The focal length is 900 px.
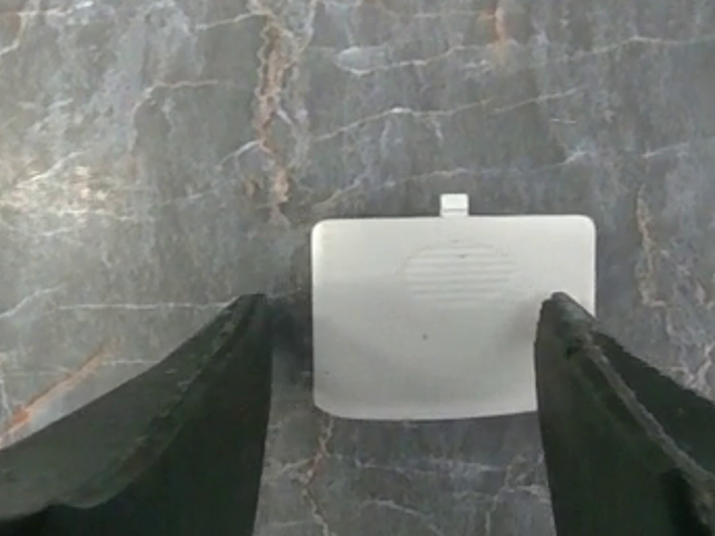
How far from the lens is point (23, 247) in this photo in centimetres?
15.0

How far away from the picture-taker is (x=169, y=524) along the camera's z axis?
9.3 centimetres

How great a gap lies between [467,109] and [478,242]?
23 mm

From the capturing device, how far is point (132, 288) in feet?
0.503

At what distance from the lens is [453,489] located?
16.8 centimetres

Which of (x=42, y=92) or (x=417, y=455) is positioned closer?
(x=42, y=92)

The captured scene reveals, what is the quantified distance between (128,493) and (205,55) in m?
0.084

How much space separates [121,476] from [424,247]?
8.2cm

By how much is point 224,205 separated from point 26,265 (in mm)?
34

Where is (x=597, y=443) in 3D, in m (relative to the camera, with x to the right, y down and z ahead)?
(0.028, 0.020, 0.103)

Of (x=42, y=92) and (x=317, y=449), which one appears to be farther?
(x=317, y=449)

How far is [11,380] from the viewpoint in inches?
6.12

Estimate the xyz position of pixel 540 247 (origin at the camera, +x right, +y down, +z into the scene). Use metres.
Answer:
(0.032, -0.004, 0.155)

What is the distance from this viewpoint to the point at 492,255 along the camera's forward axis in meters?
0.154

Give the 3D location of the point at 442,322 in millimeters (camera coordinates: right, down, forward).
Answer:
(15, 9, 156)

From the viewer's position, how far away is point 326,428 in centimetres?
16.3

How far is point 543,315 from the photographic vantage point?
0.474ft

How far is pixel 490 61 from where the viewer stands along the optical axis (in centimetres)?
14.9

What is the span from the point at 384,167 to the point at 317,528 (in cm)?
6.7
